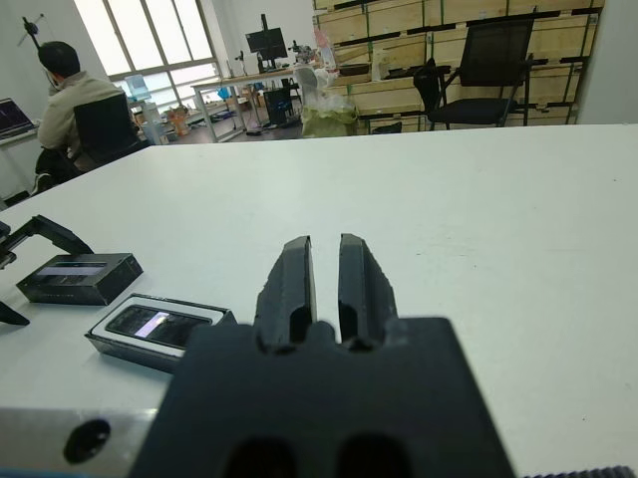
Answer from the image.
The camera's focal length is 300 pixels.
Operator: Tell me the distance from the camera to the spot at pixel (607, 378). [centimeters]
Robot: 15.9 centimetres
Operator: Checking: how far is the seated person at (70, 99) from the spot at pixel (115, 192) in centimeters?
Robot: 166.1 centimetres
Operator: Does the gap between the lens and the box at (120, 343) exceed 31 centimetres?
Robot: no
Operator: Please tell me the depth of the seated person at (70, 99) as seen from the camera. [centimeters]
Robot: 163.9 centimetres
